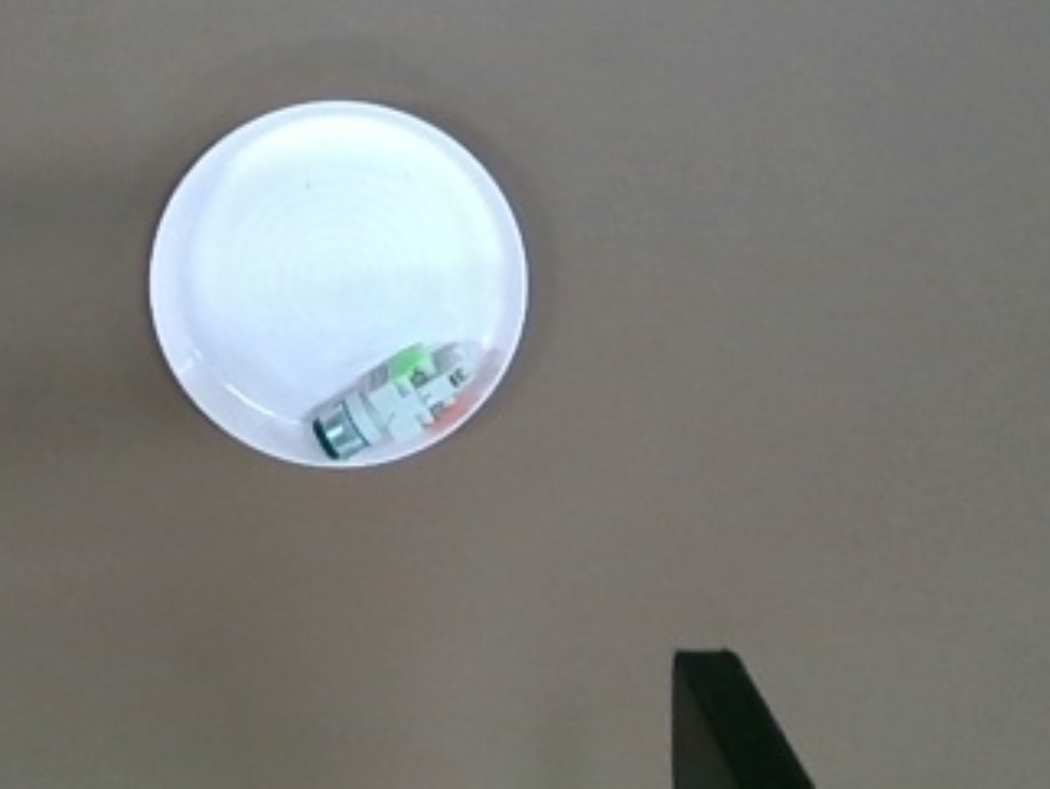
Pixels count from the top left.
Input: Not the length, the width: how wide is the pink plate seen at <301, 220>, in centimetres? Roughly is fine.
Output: 19 centimetres
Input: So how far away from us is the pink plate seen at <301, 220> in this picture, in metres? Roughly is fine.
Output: 0.63 metres
